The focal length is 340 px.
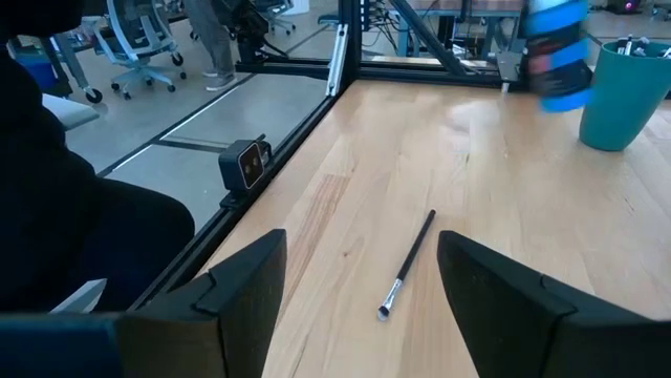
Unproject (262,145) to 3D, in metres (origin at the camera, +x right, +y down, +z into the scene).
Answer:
(-0.090, -0.052, 0.432)

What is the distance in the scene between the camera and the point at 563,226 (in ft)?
1.11

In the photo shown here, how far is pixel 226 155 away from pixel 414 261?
0.739ft

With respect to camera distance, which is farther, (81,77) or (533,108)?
(81,77)

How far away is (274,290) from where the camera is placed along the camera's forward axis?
9.2 cm

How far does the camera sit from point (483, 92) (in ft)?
2.10

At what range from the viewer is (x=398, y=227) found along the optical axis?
0.35 metres

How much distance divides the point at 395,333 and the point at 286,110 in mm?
2625

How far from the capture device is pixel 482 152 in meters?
0.46

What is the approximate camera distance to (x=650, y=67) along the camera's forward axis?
37.9 cm

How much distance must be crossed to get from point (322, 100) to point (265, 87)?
9.034 feet

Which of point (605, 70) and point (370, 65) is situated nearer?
point (605, 70)

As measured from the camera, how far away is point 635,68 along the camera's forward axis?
386 millimetres

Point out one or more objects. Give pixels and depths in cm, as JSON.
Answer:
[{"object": "paintbrush", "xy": [408, 264], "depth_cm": 30.3}]

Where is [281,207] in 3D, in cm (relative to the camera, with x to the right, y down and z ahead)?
(-5.8, 2.3, 38.4)

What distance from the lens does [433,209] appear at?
0.36 m

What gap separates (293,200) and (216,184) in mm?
1629

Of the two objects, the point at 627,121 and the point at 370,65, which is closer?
the point at 627,121
